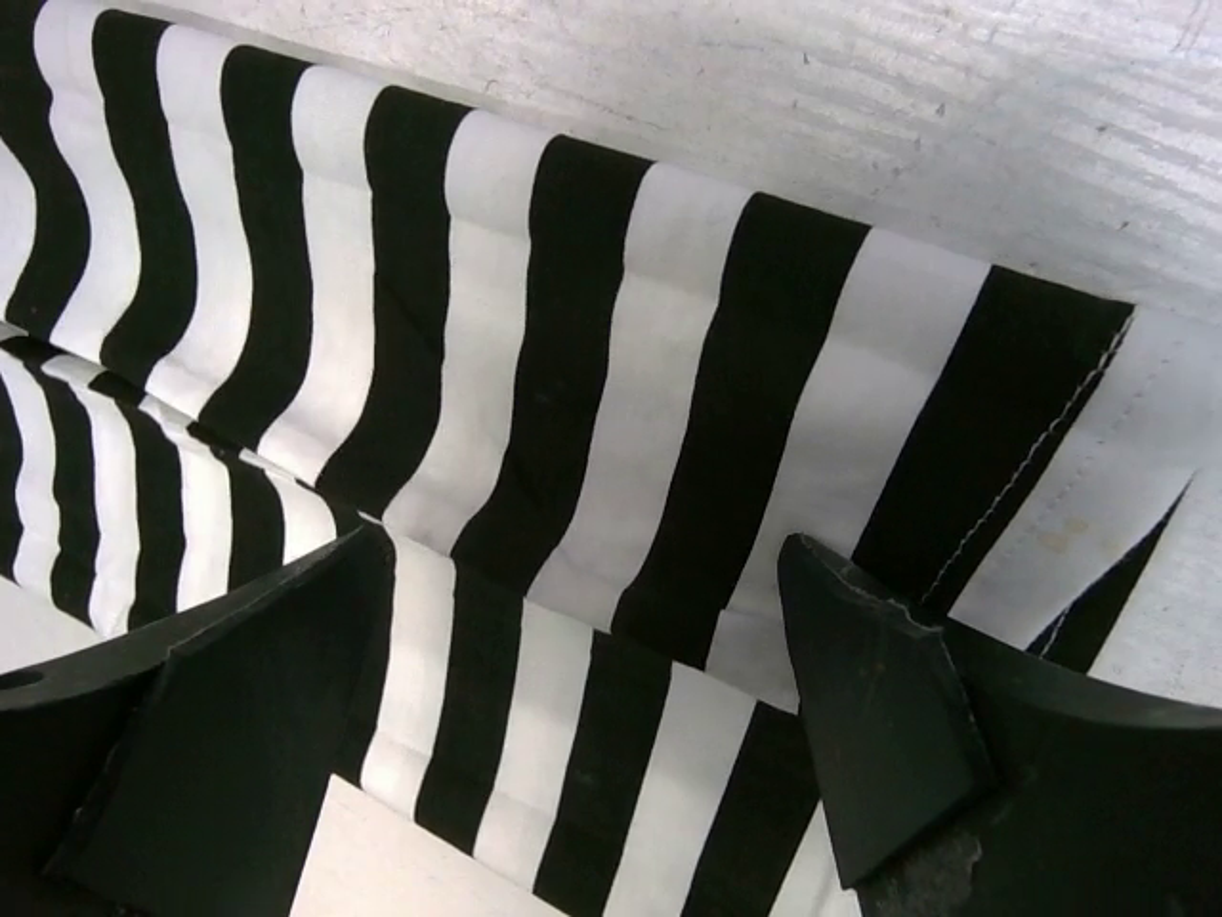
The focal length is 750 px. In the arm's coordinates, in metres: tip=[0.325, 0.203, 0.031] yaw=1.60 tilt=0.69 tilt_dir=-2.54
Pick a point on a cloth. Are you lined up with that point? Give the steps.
Cloth: at (312, 300)
Spot straight below the gripper: (608, 528)
Gap right in the image ≈ -0.078 m
Gap up in the image ≈ 0.044 m
Image right, in the arm's axes = (cos(yaw), sin(yaw)) = (cos(1.60), sin(1.60)) = (-0.029, 1.000)
Image up, in the arm's axes = (-sin(yaw), cos(yaw)) = (-1.000, -0.029)
Move = gap right × image right + gap up × image up = -0.078 × (-0.029, 1.000) + 0.044 × (-1.000, -0.029) = (-0.042, -0.079) m
Goal = tip + move = (0.325, 0.203) + (-0.042, -0.079) = (0.283, 0.124) m
Length of the move = √((-0.042)² + (-0.079)²) = 0.089 m
Lined up (within 0.02 m)? 0.089 ≥ 0.02, so no
